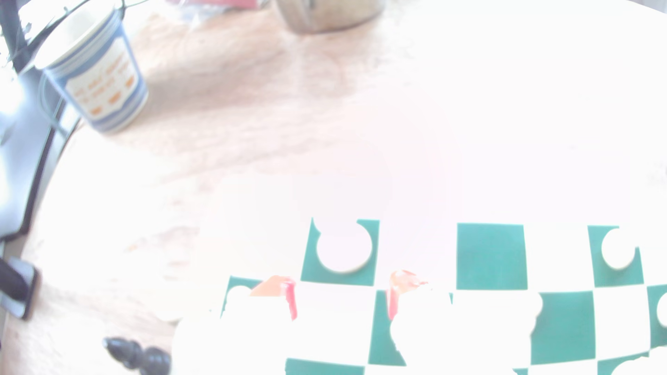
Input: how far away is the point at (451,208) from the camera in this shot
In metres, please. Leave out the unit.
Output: 0.219
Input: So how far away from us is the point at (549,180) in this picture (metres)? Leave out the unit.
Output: 0.220
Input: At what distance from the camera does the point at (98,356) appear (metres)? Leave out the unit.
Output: 0.191
